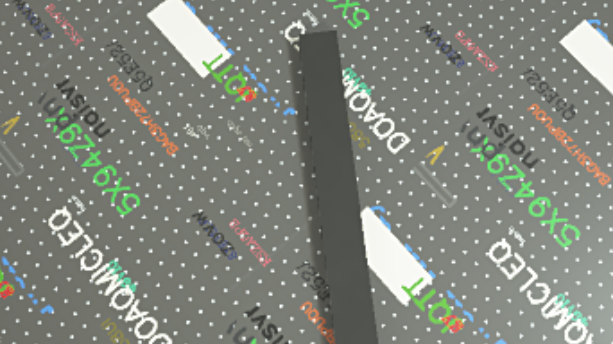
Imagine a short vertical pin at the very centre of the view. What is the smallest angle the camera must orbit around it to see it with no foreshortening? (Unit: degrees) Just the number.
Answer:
75
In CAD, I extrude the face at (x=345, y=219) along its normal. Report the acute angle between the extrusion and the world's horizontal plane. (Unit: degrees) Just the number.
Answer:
90
